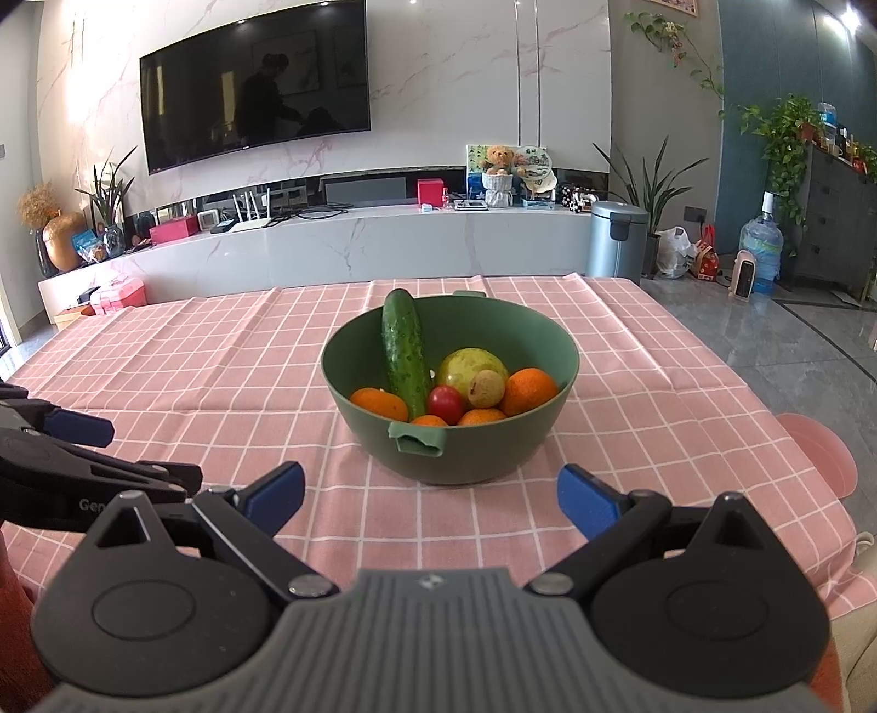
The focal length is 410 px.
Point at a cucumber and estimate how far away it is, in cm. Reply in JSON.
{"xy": [404, 351], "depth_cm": 32.7}
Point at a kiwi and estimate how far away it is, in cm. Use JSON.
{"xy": [487, 388], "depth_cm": 28.8}
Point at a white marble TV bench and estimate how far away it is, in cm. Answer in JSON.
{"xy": [357, 242], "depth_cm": 170.1}
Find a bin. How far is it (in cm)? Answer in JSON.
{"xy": [617, 242], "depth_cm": 141.9}
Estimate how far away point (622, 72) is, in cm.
150.4
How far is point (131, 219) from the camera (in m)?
1.717
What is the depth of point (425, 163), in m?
1.756
